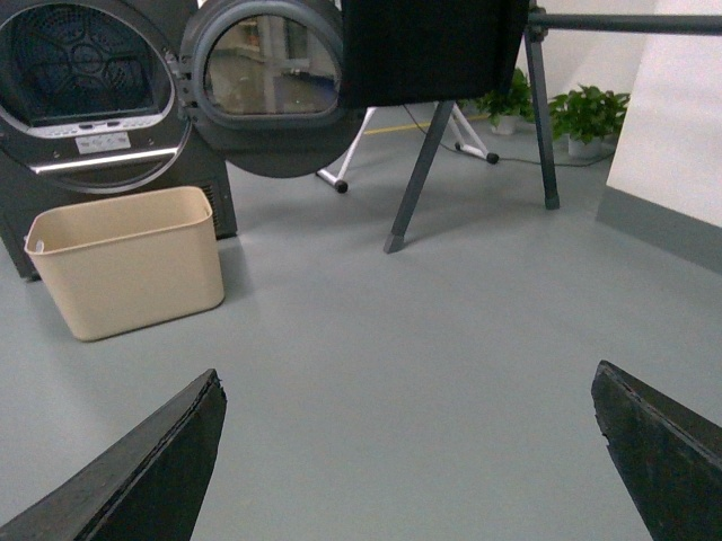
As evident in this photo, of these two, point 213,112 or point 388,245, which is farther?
point 388,245

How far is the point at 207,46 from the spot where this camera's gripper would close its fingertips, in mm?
1143

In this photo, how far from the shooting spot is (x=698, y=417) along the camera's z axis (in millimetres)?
77

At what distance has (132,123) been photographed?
1123 millimetres

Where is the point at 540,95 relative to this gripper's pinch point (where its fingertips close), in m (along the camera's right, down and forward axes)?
(0.539, -0.574, 1.259)

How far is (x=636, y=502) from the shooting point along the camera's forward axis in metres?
0.086

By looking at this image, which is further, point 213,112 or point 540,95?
point 540,95

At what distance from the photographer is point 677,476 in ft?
0.248

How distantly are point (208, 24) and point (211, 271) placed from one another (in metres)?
0.563

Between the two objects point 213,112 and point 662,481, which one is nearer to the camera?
point 662,481

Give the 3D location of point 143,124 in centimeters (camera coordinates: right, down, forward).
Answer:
(-54.9, -38.3, 112.5)

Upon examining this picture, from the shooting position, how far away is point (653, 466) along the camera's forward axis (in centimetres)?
8.1

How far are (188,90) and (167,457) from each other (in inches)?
46.41

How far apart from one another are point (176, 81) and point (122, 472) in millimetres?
1193

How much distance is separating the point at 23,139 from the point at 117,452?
4.204 ft

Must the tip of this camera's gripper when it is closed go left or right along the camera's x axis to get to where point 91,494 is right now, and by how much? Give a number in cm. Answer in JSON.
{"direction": "left", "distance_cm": 4.7}

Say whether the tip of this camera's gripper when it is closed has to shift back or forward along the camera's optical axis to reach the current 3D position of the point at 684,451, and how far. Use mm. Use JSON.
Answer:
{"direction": "back", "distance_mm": 27}

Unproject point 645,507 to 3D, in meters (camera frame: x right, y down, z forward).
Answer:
(0.053, 0.043, 0.083)

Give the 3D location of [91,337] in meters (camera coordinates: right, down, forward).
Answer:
(-0.589, 0.135, 0.974)

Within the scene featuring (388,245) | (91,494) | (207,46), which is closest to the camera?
(91,494)

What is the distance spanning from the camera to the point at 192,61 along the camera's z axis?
3.421 feet

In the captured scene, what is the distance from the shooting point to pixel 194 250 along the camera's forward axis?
3.209ft

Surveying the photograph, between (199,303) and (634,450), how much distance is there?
1049mm

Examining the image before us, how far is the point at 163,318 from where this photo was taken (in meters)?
1.020

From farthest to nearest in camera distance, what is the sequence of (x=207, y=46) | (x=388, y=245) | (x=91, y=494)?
(x=388, y=245) > (x=207, y=46) > (x=91, y=494)

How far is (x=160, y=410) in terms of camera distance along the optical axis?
0.080 metres
